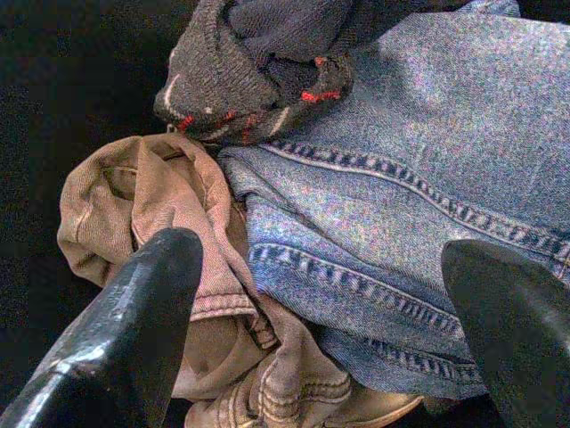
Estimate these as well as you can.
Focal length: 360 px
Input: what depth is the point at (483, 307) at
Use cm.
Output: The camera is 8.2 centimeters from the point at (483, 307).
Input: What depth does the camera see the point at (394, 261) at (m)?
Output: 0.152 meters or so.
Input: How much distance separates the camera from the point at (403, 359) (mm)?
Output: It's about 161 millimeters away.
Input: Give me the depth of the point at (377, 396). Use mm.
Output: Looks like 167 millimeters.
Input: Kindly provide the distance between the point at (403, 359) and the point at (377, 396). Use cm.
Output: Around 2.3 centimeters.
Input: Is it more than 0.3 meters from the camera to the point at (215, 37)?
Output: no
